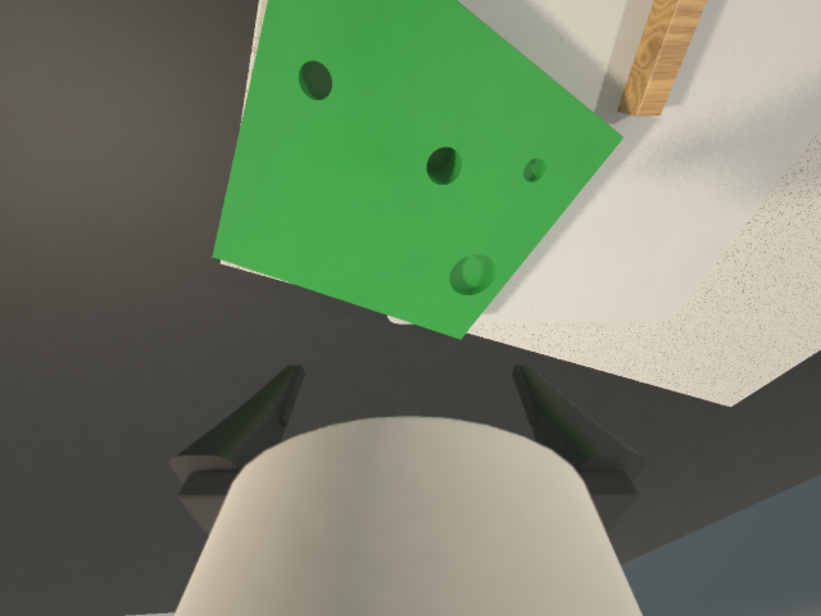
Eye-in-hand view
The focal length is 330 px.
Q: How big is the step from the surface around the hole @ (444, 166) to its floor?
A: 3 cm
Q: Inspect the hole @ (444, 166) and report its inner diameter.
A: 2 cm
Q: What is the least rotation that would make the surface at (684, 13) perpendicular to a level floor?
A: 90 degrees
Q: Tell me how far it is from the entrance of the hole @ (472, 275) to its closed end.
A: 1 cm
